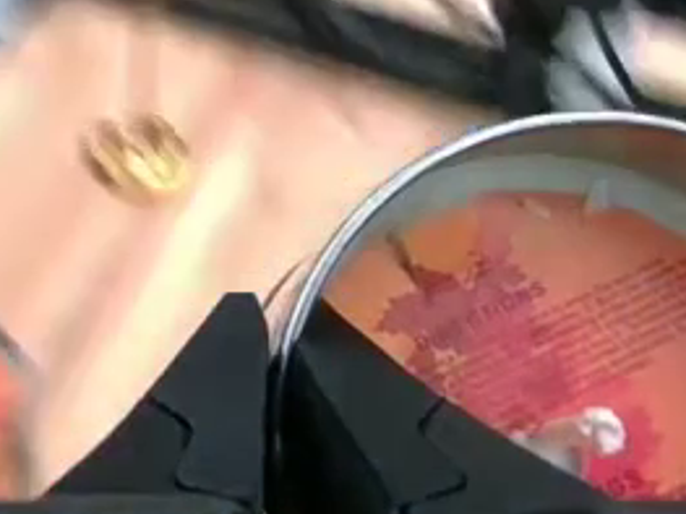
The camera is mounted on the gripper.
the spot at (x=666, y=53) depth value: 71.7 cm
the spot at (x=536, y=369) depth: 12.7 cm
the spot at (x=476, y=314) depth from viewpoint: 12.5 cm
